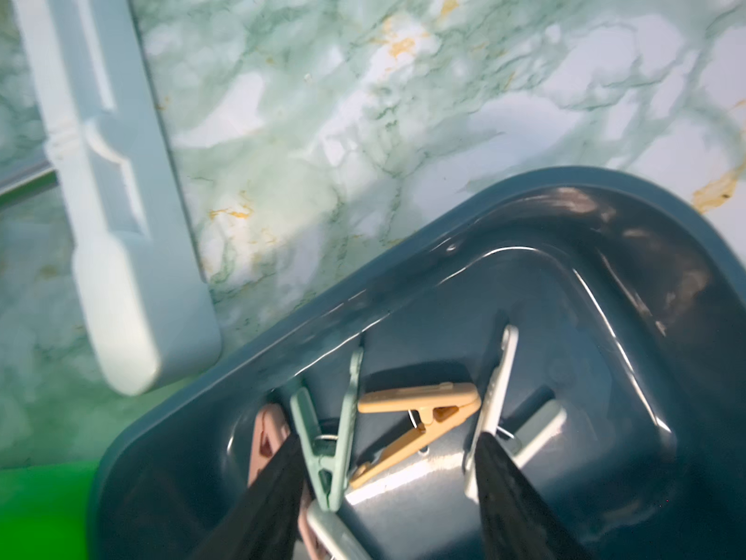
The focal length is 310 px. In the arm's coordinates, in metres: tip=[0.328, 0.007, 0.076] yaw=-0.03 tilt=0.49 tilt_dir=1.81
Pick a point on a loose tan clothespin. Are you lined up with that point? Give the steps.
Loose tan clothespin: at (441, 417)
Where the gripper would land: (398, 386)
Error right in the picture: about 0.020 m
Error up in the picture: about -0.012 m
Picture right, in the arm's axes = (cos(yaw), sin(yaw)) = (cos(-0.03), sin(-0.03)) = (1.000, -0.030)
Picture up, in the arm's axes = (-sin(yaw), cos(yaw)) = (0.030, 1.000)
Move = error right * picture right + error up * picture up = 0.020 * (1.000, -0.030) + (-0.012) * (0.030, 1.000) = (0.020, -0.013) m
Goal = tip + move = (0.328, 0.007) + (0.020, -0.013) = (0.348, -0.006) m
Distance to move = sqrt(0.020^2 + (-0.013)^2) = 0.024 m
Lined up (within 0.02 m)? 0.024 >= 0.02, so no
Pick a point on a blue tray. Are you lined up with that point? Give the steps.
Blue tray: at (642, 233)
Where the gripper would land: (398, 386)
Error right in the picture: about 0.083 m
Error up in the picture: about 0.065 m
Picture right, in the arm's axes = (cos(yaw), sin(yaw)) = (cos(-0.03), sin(-0.03)) = (1.000, -0.030)
Picture up, in the arm's axes = (-sin(yaw), cos(yaw)) = (0.030, 1.000)
Move = error right * picture right + error up * picture up = 0.083 * (1.000, -0.030) + 0.065 * (0.030, 1.000) = (0.085, 0.063) m
Goal = tip + move = (0.328, 0.007) + (0.085, 0.063) = (0.413, 0.070) m
Distance to move = sqrt(0.085^2 + 0.063^2) = 0.106 m
Lined up (within 0.02 m)? 0.106 >= 0.02, so no
